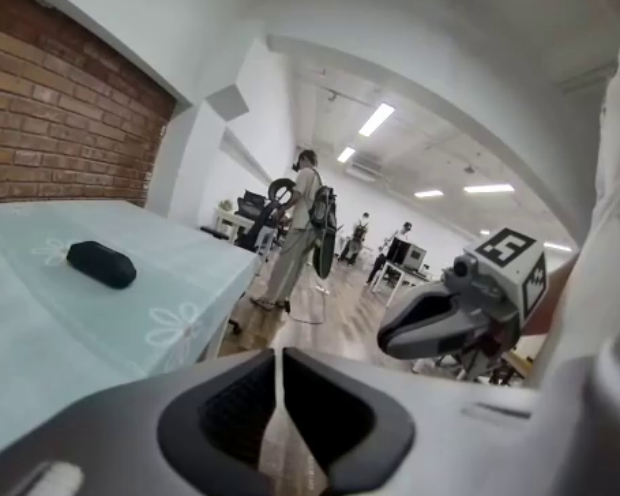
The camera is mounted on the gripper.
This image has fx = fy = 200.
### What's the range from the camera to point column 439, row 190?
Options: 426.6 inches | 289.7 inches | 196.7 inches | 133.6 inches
196.7 inches

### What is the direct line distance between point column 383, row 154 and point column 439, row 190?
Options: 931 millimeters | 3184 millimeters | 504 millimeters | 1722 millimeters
1722 millimeters

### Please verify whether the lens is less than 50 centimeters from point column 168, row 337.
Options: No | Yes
Yes

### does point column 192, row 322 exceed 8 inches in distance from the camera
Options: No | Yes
Yes

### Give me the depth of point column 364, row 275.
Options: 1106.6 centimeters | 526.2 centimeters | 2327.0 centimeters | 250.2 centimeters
526.2 centimeters

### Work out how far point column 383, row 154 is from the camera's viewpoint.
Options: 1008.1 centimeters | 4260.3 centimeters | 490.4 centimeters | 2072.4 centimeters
490.4 centimeters

